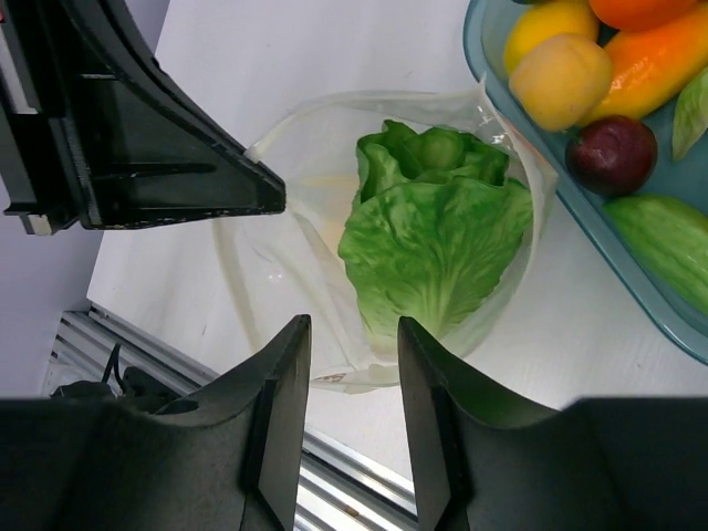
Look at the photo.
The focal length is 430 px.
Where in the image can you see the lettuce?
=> column 437, row 238
